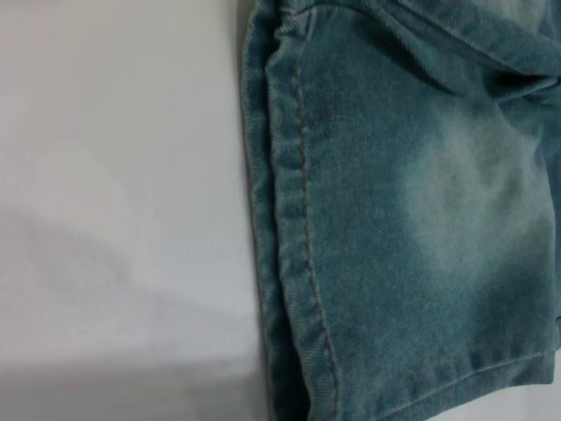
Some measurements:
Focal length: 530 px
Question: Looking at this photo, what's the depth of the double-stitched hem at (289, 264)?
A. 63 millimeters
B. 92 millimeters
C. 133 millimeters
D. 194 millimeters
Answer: D.

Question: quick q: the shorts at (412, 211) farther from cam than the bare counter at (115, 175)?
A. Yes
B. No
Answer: A.

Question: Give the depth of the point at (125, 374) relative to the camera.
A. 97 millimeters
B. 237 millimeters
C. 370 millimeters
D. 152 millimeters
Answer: D.

